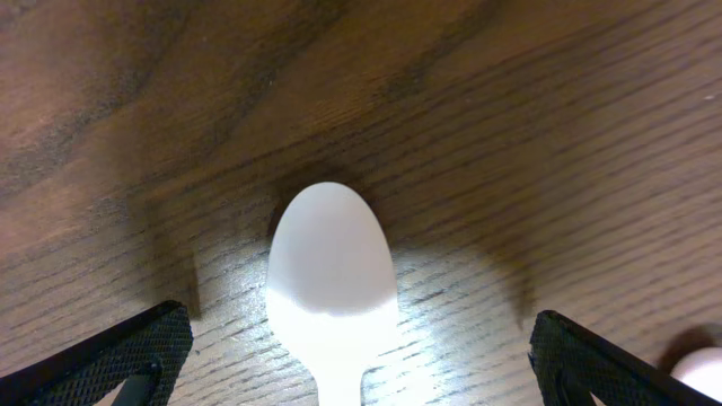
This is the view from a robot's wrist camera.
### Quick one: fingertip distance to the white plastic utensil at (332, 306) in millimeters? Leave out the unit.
10

